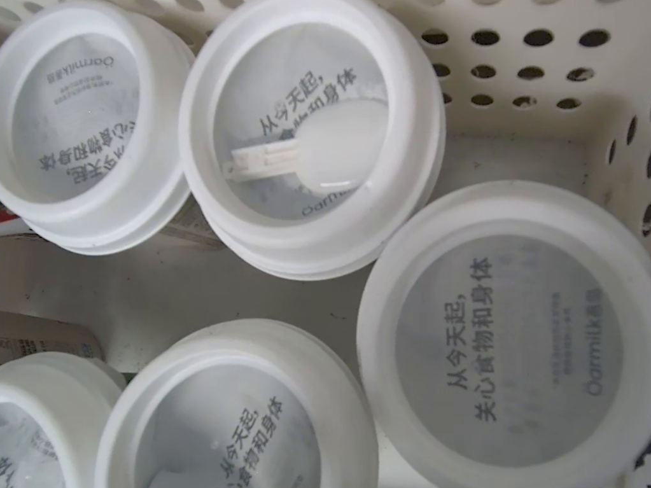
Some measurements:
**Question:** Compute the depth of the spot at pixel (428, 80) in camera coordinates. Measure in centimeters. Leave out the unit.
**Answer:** 10.8

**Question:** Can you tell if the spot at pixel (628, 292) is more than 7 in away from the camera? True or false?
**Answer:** false

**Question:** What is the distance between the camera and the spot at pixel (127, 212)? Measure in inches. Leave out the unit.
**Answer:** 5.1

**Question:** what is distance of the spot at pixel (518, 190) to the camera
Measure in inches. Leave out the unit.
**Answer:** 3.6

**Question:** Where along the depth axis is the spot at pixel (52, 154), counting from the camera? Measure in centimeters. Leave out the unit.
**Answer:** 14.8

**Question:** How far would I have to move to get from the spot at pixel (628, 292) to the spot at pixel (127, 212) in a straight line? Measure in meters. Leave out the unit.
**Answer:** 0.128

